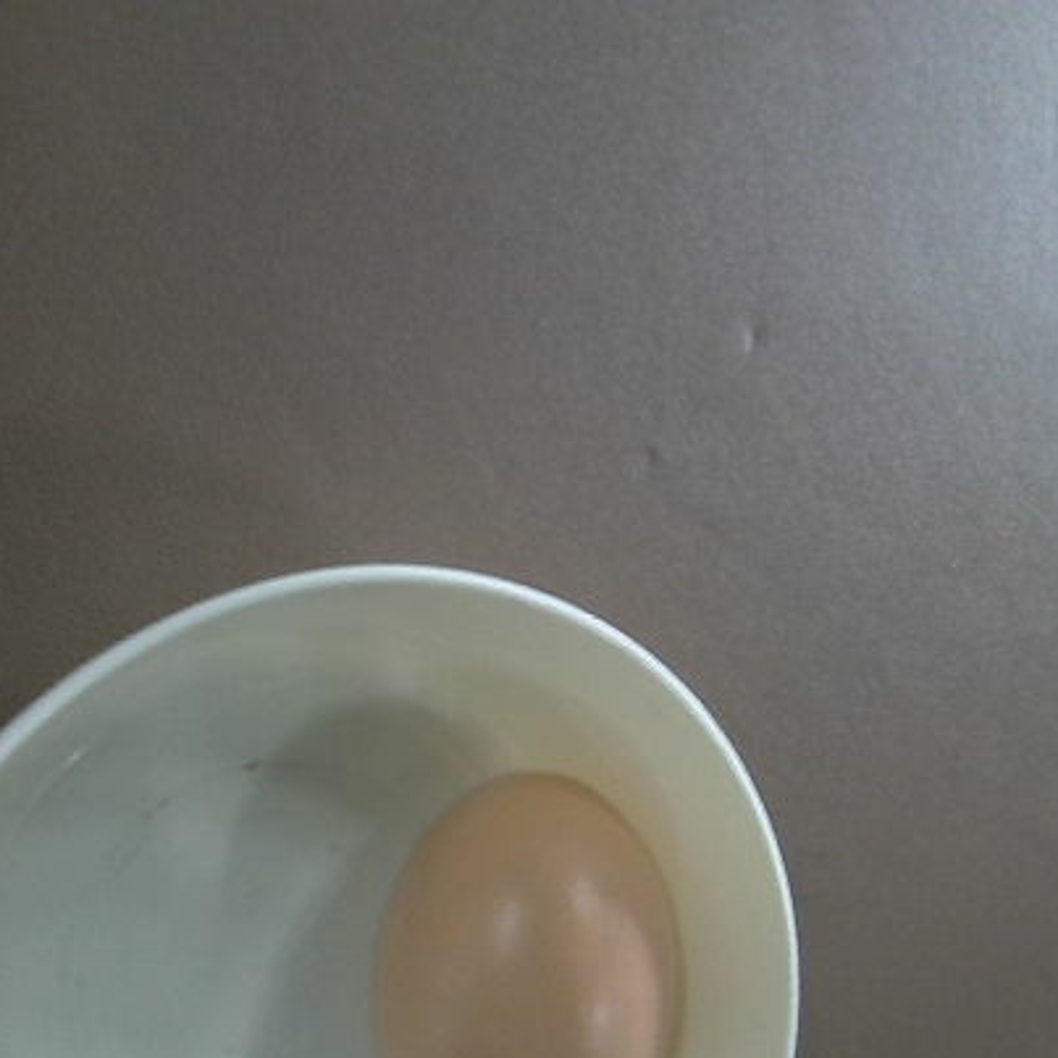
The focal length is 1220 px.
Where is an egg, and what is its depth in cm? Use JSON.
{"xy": [523, 1004], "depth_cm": 16.0}
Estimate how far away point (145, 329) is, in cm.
16.7
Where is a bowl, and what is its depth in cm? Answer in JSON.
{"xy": [93, 1048], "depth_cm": 16.8}
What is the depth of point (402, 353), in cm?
18.3
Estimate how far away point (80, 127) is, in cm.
16.1
